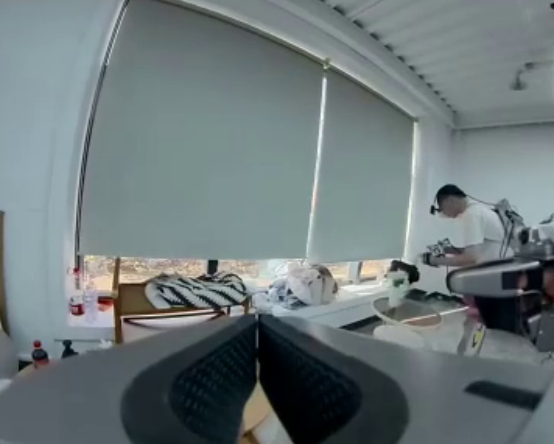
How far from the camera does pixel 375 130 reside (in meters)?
2.361

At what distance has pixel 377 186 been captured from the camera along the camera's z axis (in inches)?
97.40

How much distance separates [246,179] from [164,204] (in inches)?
23.67

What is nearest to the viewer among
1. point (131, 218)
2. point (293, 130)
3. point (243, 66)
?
point (131, 218)

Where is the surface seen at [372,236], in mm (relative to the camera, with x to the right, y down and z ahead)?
(1061, 164, 2539)

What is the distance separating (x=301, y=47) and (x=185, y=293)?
203.2 centimetres

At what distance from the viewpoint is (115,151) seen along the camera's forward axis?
1.177 m

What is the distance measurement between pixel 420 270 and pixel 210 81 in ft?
10.687

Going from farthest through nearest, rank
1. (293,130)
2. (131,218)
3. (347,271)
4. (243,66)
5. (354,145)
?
1. (347,271)
2. (354,145)
3. (293,130)
4. (243,66)
5. (131,218)

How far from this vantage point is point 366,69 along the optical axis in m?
1.950

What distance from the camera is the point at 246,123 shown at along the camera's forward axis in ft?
5.220

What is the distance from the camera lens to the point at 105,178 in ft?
3.837

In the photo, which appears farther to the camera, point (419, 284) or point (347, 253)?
point (419, 284)

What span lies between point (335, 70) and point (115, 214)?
220.7 centimetres

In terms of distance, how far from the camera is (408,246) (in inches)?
116.22

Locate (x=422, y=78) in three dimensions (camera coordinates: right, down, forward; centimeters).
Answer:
(181.9, -170.6, 234.8)

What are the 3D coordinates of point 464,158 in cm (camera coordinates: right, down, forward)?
(293.3, -92.7, 307.8)

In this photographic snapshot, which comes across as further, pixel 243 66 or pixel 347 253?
pixel 347 253

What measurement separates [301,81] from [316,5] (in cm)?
65.1

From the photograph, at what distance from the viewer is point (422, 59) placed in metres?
1.992

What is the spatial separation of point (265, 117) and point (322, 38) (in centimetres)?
90.0

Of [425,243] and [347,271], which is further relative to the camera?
[425,243]

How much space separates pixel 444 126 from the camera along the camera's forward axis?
301.6 centimetres
